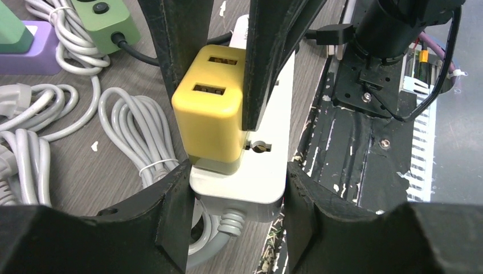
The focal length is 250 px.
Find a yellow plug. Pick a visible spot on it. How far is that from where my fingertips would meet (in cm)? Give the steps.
Where the fingertips would meet: at (237, 168), depth ≈ 14.9 cm
Yellow plug: at (207, 101), depth ≈ 8.9 cm
Forward = object depth − fingertip depth = 8.9 − 14.9 = -6.0 cm
Right of the fingertips ≈ -1.0 cm
Down from the fingertips ≈ -3.1 cm
Total distance = √(forward² + right² + down²) = √((-6.0)² + (-1.0)² + (-3.1)²) = 6.8 cm
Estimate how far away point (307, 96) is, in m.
0.28
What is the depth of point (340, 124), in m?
0.27
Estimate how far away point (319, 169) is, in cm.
24.8
